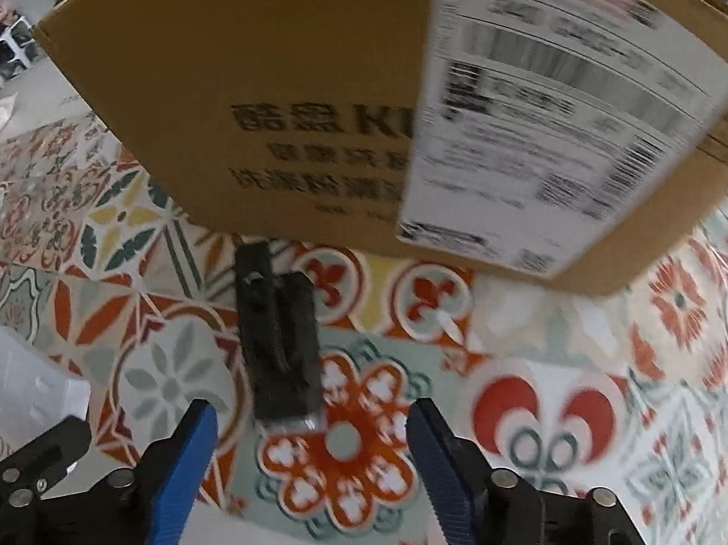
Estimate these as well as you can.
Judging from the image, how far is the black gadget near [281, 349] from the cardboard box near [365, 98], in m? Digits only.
0.090

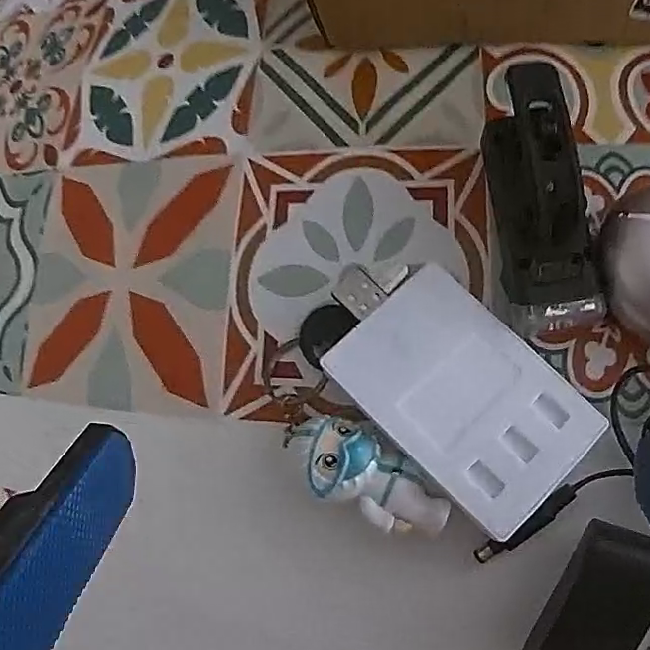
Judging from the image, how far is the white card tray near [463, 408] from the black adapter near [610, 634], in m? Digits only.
0.078

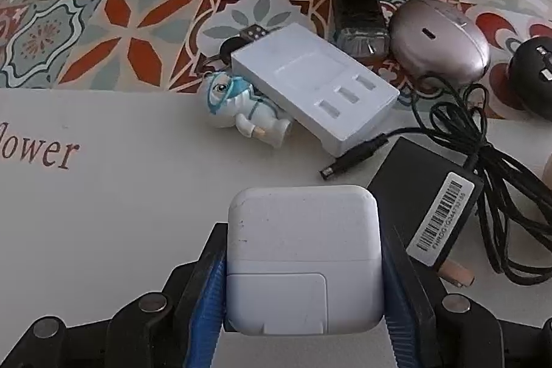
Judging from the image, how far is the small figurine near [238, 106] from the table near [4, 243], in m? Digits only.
0.161

